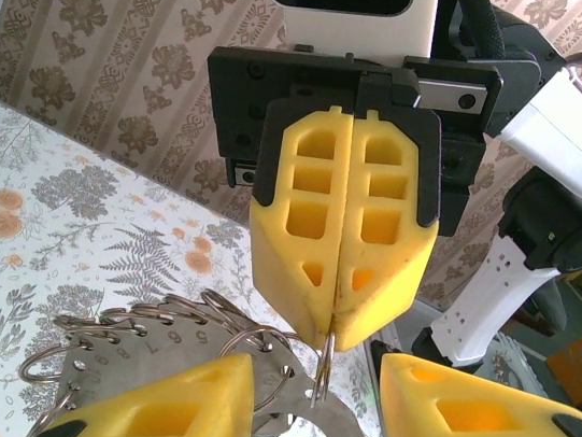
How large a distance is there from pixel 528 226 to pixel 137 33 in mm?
592

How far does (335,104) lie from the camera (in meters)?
0.127

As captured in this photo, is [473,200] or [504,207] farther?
[473,200]

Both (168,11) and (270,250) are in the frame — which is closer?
(270,250)

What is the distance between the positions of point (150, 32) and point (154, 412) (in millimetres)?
666

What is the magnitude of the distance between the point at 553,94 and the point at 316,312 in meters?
0.259

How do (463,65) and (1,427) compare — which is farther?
(1,427)

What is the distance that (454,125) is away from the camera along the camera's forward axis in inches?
6.03

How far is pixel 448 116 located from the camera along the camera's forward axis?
151mm

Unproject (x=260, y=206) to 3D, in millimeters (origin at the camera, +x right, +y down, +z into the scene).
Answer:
(-8, -3, 111)

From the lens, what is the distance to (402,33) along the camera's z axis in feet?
0.450

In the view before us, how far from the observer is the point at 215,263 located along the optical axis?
630 millimetres

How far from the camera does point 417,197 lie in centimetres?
11.1

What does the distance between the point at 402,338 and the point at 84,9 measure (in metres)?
0.751

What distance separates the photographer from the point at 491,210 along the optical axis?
0.834m

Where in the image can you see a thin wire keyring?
(321, 375)

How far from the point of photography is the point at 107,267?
509 millimetres

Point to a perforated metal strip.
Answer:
[97,375]

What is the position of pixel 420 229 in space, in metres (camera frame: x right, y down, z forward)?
(0.033, 0.003, 0.107)
